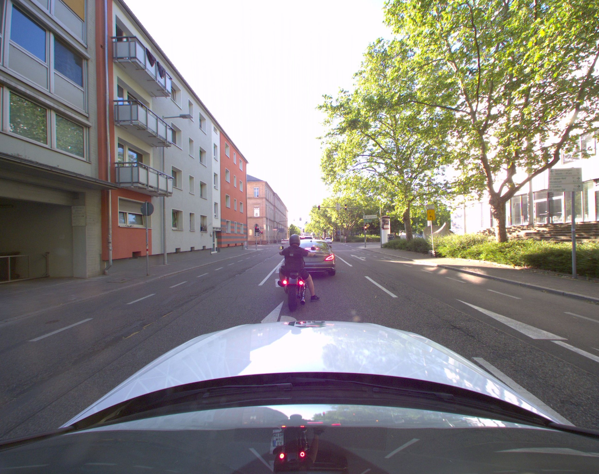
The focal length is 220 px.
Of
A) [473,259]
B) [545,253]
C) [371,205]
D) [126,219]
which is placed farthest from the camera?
[371,205]

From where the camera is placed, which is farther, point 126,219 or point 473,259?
point 473,259

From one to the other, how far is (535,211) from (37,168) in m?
33.5

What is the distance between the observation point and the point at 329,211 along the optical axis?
194 feet

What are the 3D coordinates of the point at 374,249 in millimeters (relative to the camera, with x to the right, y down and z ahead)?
(7695, 1507, 24533)

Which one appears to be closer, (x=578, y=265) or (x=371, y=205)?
(x=578, y=265)

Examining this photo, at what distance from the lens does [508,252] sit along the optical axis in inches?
396

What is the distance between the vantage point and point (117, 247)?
10.1 metres

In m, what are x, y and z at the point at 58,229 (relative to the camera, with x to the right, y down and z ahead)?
(-9.90, -0.23, 9.05)

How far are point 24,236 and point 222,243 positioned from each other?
1374 centimetres

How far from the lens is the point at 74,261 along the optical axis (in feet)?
29.2

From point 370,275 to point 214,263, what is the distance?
10.6 metres

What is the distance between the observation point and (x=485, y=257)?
36.0 ft

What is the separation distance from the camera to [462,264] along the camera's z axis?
10806 mm

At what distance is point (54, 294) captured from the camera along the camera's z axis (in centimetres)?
660

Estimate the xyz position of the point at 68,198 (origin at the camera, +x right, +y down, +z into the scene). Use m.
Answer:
(-9.19, -1.42, 8.76)

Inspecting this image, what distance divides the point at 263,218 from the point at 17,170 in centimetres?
4214

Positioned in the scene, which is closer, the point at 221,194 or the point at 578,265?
the point at 578,265

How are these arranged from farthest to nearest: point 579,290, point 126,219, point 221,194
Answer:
1. point 221,194
2. point 126,219
3. point 579,290

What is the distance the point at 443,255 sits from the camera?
1431 centimetres

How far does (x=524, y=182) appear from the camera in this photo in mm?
10348

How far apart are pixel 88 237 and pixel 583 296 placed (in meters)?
15.9

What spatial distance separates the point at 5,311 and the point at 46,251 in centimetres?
530
